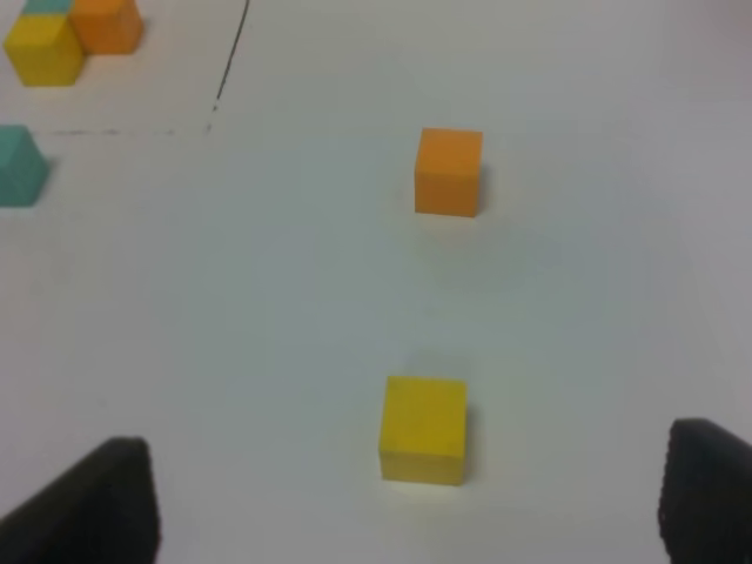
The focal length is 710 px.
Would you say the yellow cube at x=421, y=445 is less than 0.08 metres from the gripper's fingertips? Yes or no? No.
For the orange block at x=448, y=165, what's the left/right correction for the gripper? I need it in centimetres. 4.2 centimetres to the right.
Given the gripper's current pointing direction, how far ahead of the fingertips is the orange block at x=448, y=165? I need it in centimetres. 26.7 centimetres.
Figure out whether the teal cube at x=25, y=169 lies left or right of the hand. Left.
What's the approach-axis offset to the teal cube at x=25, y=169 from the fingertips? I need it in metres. 0.315 metres.
